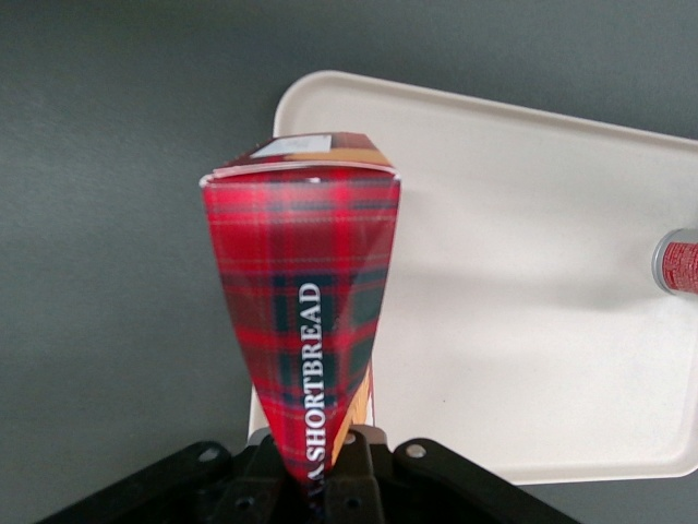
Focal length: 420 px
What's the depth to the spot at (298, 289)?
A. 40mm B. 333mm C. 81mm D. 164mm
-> C
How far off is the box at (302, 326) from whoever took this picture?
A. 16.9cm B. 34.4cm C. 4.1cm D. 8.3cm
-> D
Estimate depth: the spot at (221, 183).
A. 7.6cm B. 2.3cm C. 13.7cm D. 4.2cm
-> A
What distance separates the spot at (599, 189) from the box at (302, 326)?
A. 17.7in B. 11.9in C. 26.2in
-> B
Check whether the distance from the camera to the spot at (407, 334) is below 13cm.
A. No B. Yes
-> A
